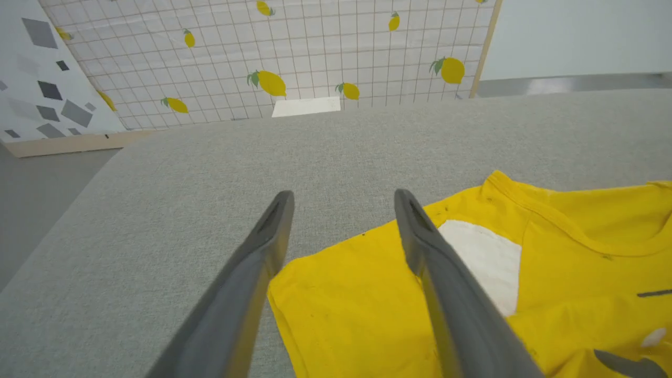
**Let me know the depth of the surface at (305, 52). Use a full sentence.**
The estimated depth of the surface at (305, 52) from the camera is 75.6 centimeters.

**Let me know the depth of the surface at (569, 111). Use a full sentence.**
The estimated depth of the surface at (569, 111) from the camera is 33.1 centimeters.

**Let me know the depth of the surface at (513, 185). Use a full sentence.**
The estimated depth of the surface at (513, 185) from the camera is 21.5 centimeters.

